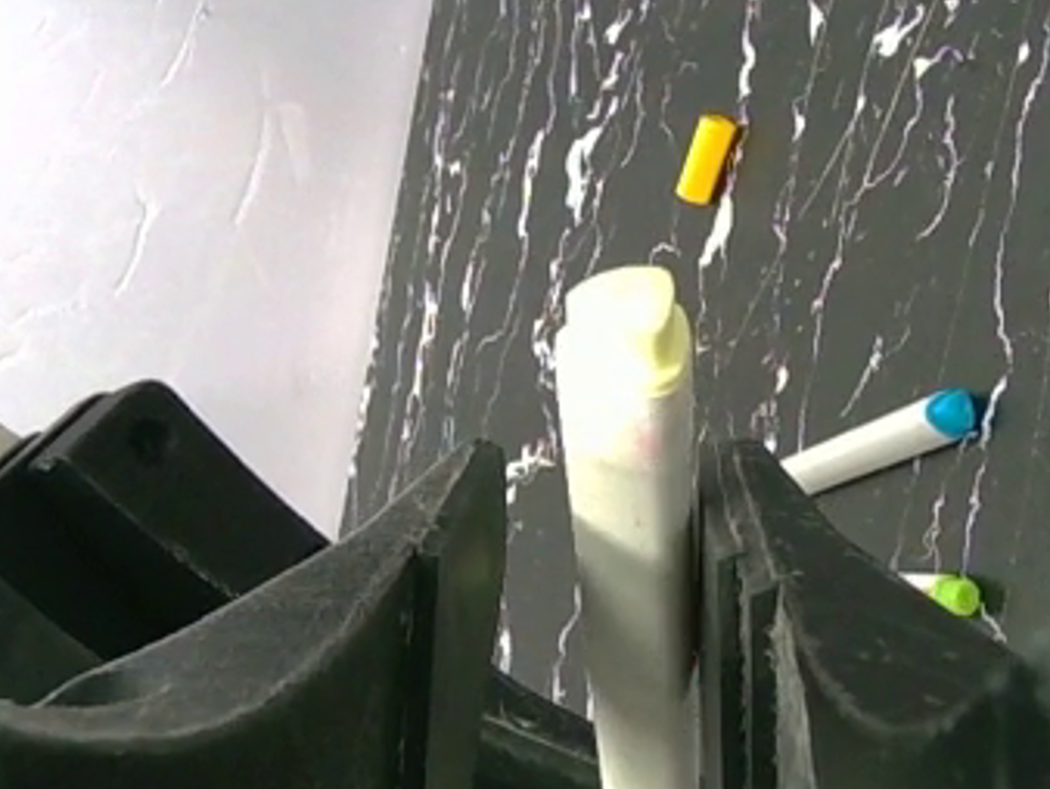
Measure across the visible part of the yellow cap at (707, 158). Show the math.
True size ≈ 3.3 cm
Edges: (691, 203), (723, 115)
Apparent size = sqrt((723 - 691)^2 + (203 - 115)^2) = 94 px
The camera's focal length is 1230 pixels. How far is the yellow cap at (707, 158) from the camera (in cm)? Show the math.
Distance = focal length * true size / apparent size = 1230 * 3.3 / 94 = 43.2 cm
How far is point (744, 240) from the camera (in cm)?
41.8
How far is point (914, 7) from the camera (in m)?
0.356
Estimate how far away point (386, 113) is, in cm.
77.7
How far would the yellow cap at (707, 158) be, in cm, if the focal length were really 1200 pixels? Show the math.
Distance = focal length * true size / apparent size = 1200 * 3.3 / 94 = 42.1 cm
